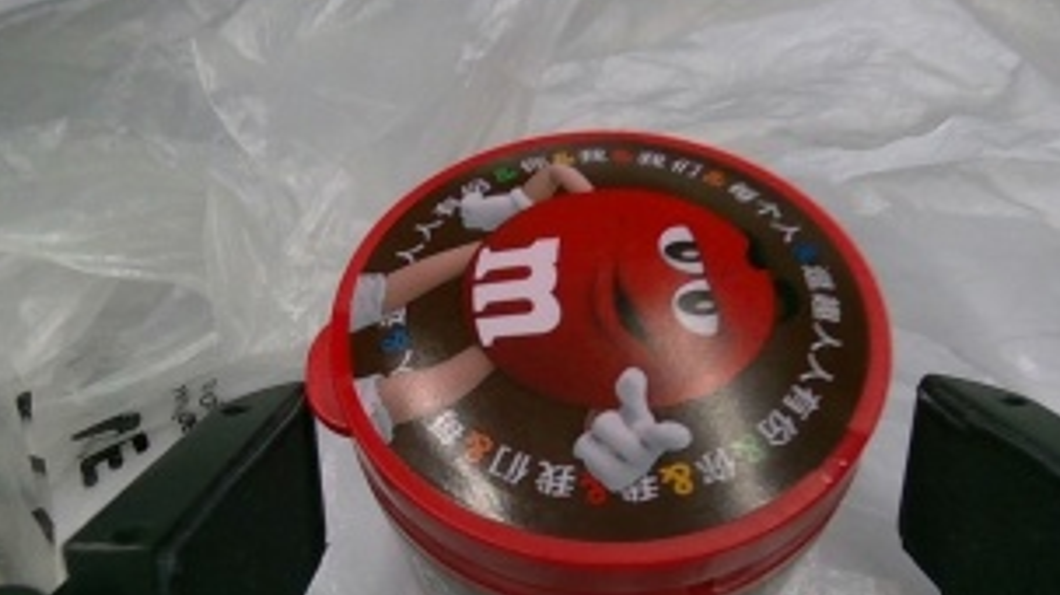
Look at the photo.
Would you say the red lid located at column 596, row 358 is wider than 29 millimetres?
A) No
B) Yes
B
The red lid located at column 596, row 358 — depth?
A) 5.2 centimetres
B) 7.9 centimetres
B
